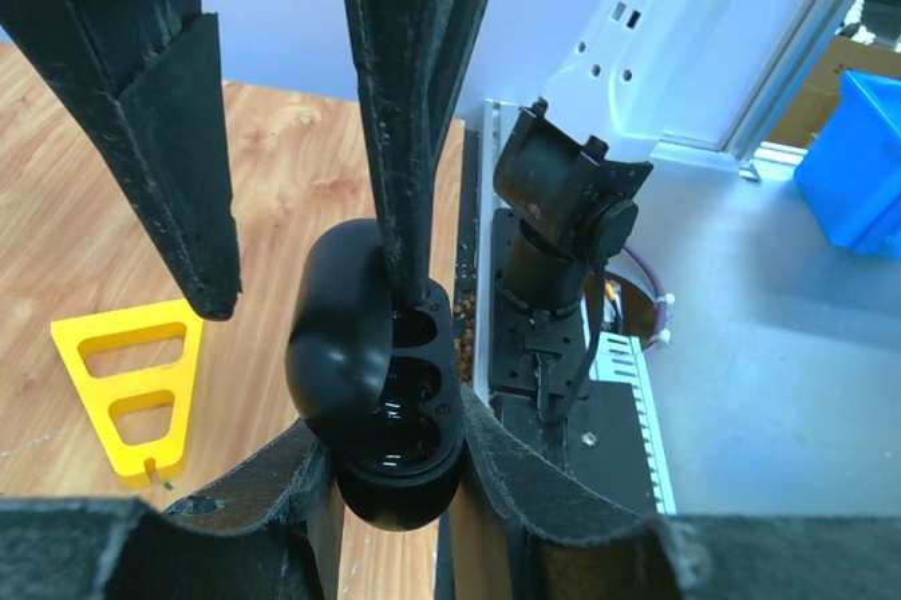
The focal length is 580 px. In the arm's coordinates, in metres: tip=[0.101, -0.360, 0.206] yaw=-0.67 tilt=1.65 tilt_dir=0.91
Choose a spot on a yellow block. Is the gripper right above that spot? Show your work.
Yellow block: at (130, 391)
Where the gripper would land: (401, 394)
Gap right in the picture ≈ -0.145 m
Gap up in the picture ≈ 0.117 m
Picture right, in the arm's axes = (cos(yaw), sin(yaw)) = (cos(-0.67), sin(-0.67)) = (0.784, -0.621)
Picture up, in the arm's axes = (-sin(yaw), cos(yaw)) = (0.621, 0.784)
Move = gap right × picture right + gap up × picture up = -0.145 × (0.784, -0.621) + 0.117 × (0.621, 0.784) = (-0.041, 0.182) m
New position = tip + move = (0.101, -0.360) + (-0.041, 0.182) = (0.060, -0.178) m
Length of the move = √((-0.041)² + 0.182²) = 0.187 m
Lined up (within 0.02 m)? 0.187 ≥ 0.02, so no
